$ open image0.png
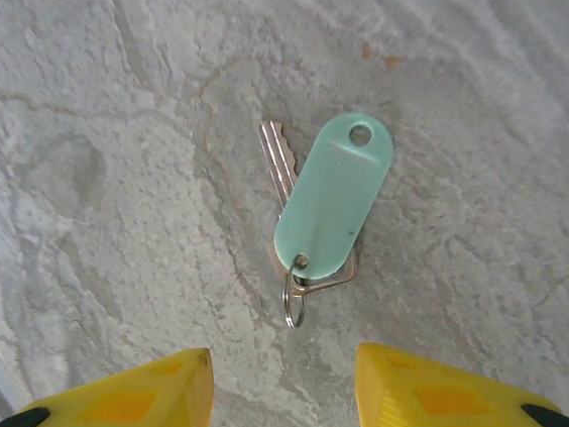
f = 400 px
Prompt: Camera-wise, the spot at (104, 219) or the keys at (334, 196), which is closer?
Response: The keys at (334, 196).

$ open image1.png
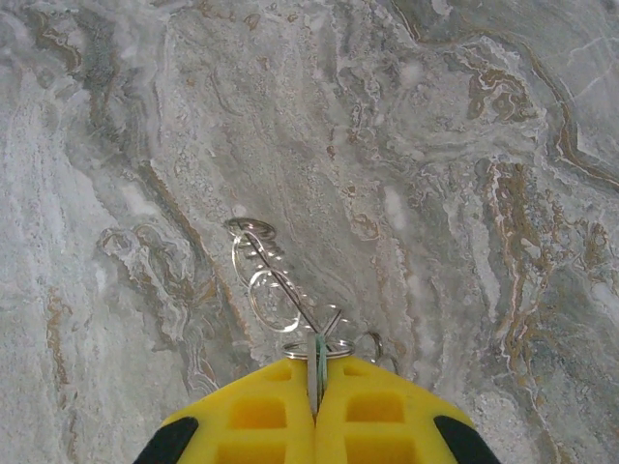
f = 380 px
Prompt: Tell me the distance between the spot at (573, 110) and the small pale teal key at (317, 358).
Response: 29.7 centimeters.

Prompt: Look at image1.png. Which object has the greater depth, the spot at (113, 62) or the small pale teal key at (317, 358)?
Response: The spot at (113, 62).

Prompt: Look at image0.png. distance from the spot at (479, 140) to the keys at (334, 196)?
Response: 4.1 centimeters.

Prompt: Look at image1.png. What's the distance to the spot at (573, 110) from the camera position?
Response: 27.7 centimeters.

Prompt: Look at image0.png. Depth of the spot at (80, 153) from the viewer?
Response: 13.7 centimeters.

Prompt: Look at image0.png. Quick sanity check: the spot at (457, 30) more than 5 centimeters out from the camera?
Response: Yes.

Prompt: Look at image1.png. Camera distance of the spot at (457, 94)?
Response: 28.8 centimeters.

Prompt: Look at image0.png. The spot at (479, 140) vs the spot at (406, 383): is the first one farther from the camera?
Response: Yes.

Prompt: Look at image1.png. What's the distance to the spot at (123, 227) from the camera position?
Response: 28.8 centimeters.

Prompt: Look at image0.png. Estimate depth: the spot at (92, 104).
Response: 13.6 centimeters.

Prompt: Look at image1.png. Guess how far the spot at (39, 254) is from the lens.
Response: 28.9 centimeters.

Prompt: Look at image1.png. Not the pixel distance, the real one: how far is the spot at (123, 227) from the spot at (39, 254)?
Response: 6.9 centimeters.

